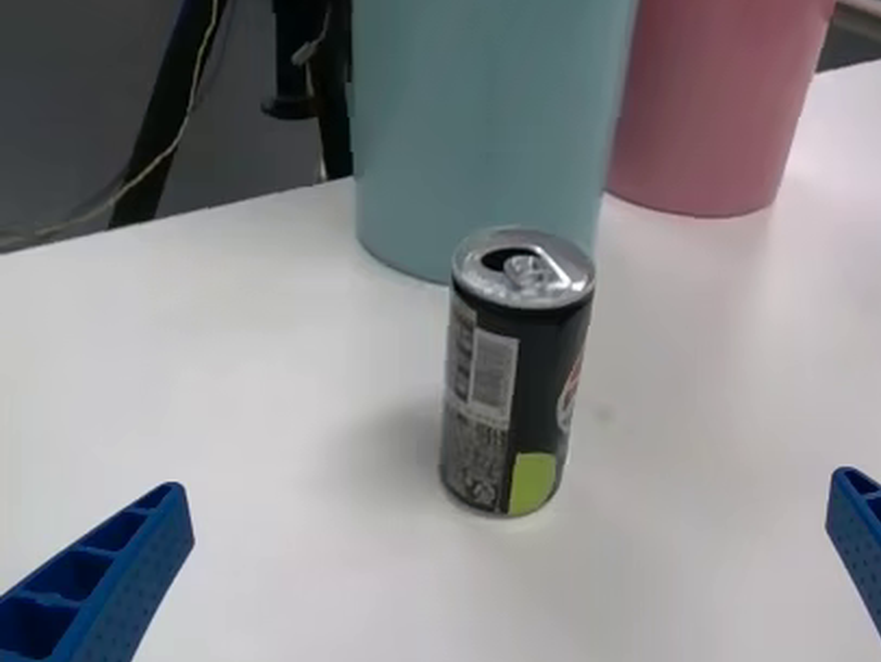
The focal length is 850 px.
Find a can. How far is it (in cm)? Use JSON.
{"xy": [519, 370], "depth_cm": 29.9}
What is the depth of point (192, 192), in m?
2.424
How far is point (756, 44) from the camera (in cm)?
51.7
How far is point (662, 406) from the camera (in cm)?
40.5
